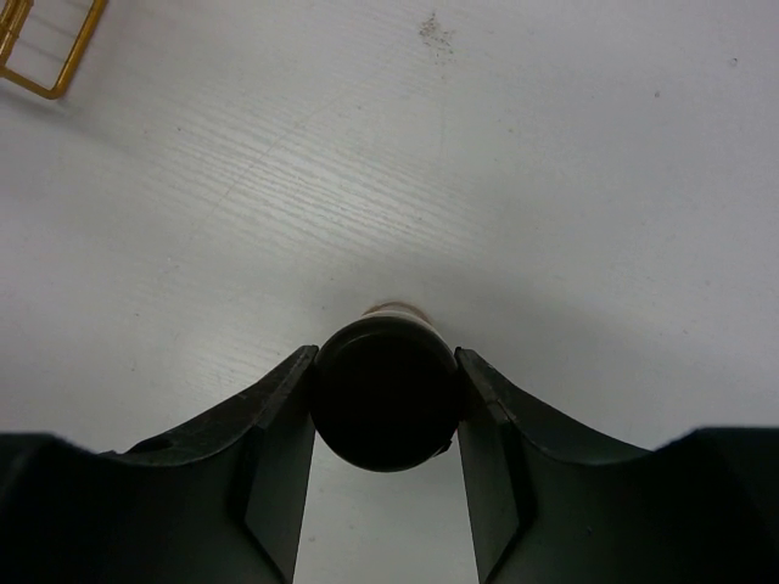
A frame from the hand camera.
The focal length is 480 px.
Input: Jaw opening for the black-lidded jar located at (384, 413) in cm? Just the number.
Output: 3.8
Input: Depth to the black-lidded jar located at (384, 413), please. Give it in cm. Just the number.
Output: 12.0
